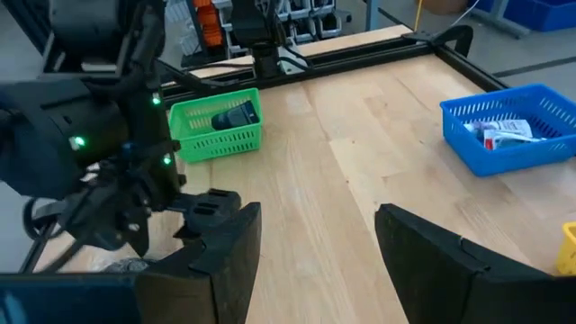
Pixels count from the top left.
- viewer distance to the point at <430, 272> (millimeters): 71
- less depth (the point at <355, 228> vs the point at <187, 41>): point at <355, 228>
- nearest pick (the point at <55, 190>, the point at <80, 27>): point at <55, 190>
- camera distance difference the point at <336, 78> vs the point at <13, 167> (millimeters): 439
